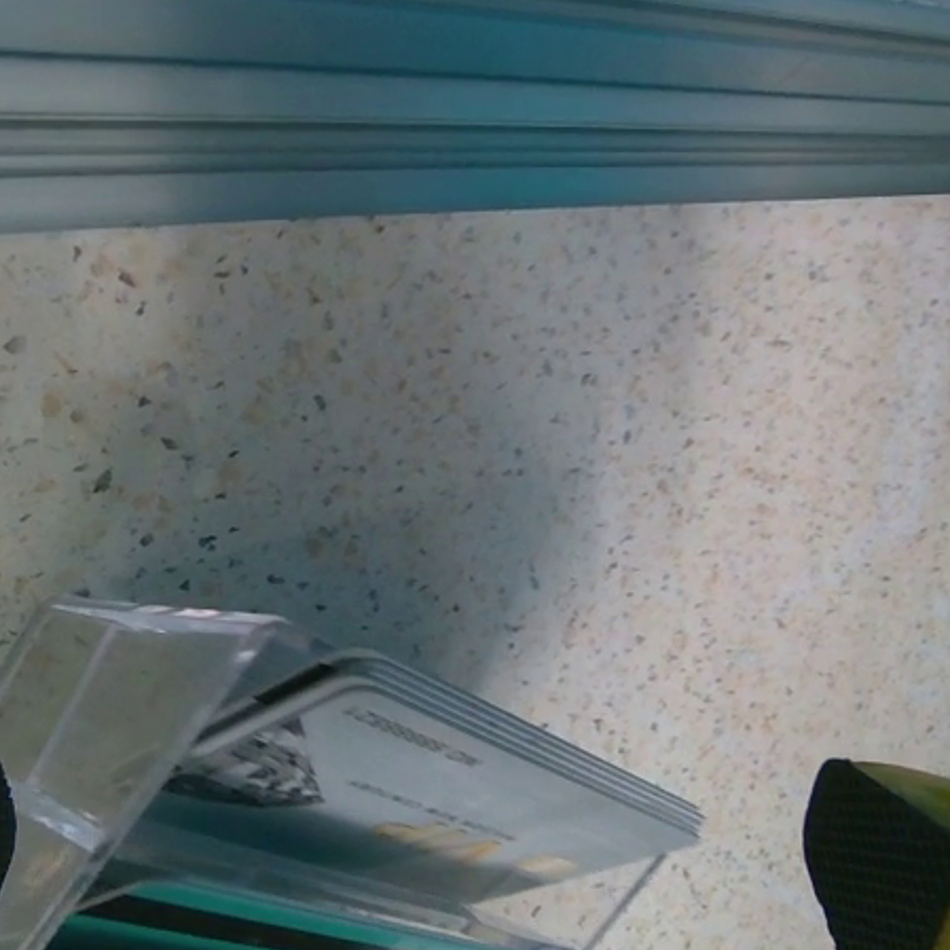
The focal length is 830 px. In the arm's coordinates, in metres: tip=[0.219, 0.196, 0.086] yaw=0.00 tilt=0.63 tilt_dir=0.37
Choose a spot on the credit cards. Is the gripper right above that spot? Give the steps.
Credit cards: pixel (439, 805)
Where the gripper would land: (343, 743)
Error right in the picture ≈ 0.018 m
Error up in the picture ≈ -0.018 m
Picture right, in the arm's axes = (cos(yaw), sin(yaw)) = (cos(0.00), sin(0.00)) = (1.000, 0.000)
Picture up, in the arm's axes = (-sin(yaw), cos(yaw)) = (0.000, 1.000)
Move = error right × picture right + error up × picture up = 0.018 × (1.000, 0.000) + (-0.018) × (0.000, 1.000) = (0.018, -0.018) m
Goal = tip + move = (0.219, 0.196) + (0.018, -0.018) = (0.237, 0.178) m
Length of the move = √(0.018² + (-0.018)²) = 0.025 m
Lined up (within 0.02 m)? 0.025 ≥ 0.02, so no
